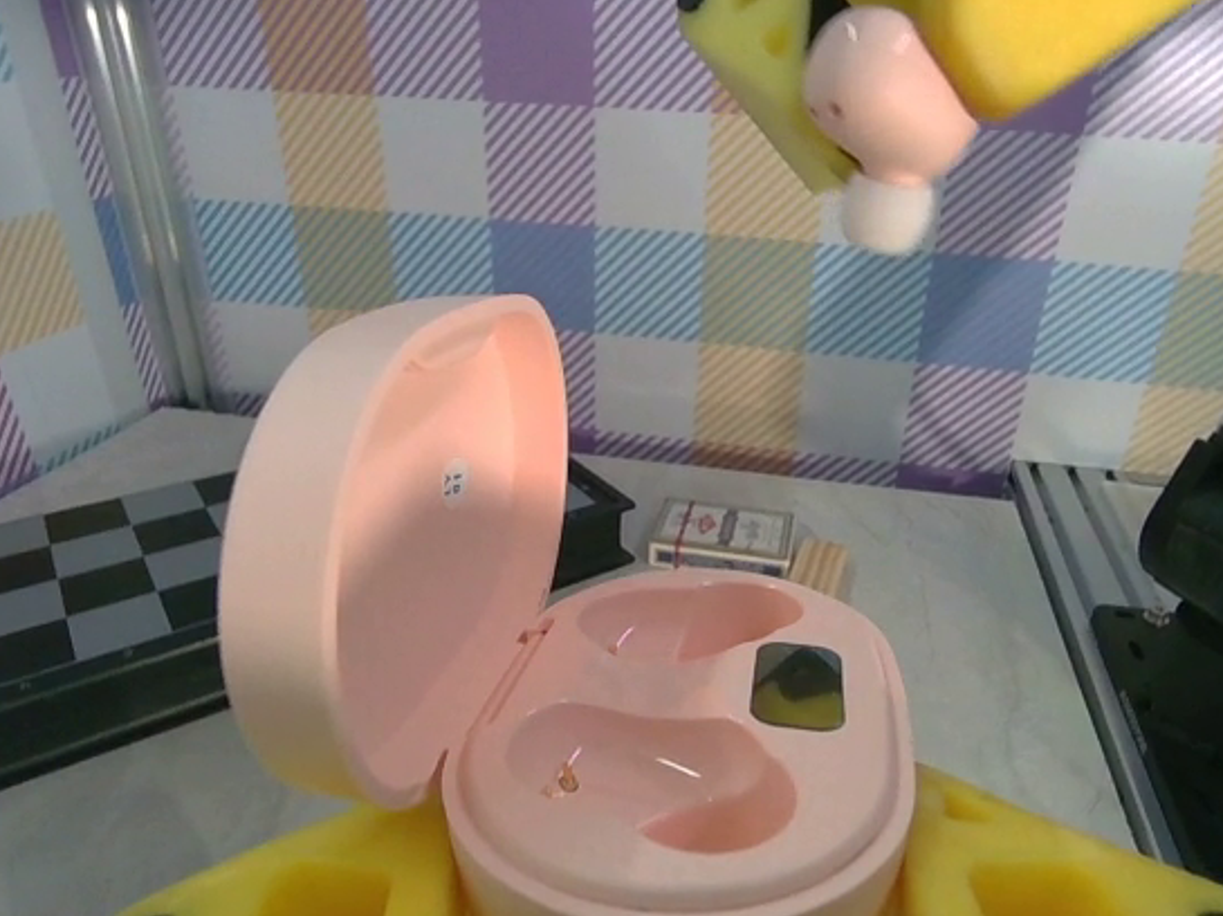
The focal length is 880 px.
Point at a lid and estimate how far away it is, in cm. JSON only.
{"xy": [398, 501], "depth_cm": 7.7}
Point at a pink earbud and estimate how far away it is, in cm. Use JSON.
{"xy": [880, 97], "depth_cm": 9.1}
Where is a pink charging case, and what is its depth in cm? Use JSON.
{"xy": [676, 858], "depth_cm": 6.0}
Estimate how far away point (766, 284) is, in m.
0.70
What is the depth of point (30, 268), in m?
0.65
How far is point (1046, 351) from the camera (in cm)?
68.3
